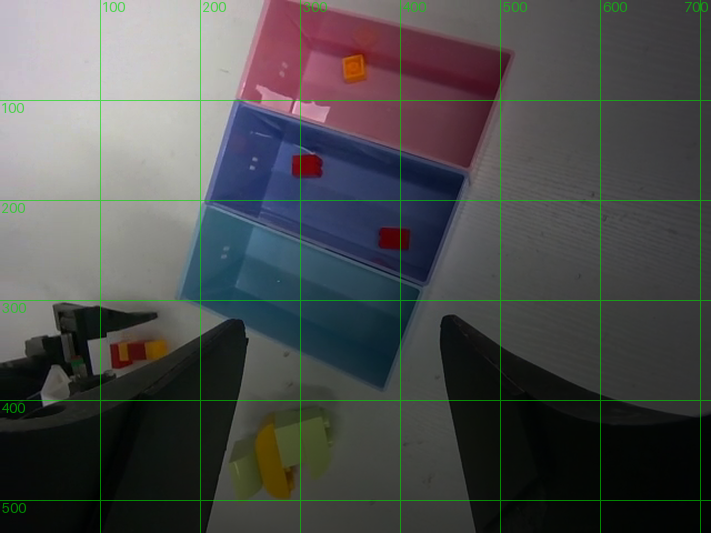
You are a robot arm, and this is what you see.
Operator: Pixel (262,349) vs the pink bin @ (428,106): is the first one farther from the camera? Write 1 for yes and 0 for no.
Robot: 1
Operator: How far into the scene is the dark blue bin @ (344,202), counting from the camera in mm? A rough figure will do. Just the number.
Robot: 355
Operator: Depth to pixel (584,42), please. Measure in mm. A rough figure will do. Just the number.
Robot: 307
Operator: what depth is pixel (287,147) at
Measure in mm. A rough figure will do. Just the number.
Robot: 367
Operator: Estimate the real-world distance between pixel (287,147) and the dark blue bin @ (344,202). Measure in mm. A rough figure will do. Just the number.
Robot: 70
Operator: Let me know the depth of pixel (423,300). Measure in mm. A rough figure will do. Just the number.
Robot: 347
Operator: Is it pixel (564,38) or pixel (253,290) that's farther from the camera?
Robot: pixel (253,290)
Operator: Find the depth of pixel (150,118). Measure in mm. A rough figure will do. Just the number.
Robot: 403
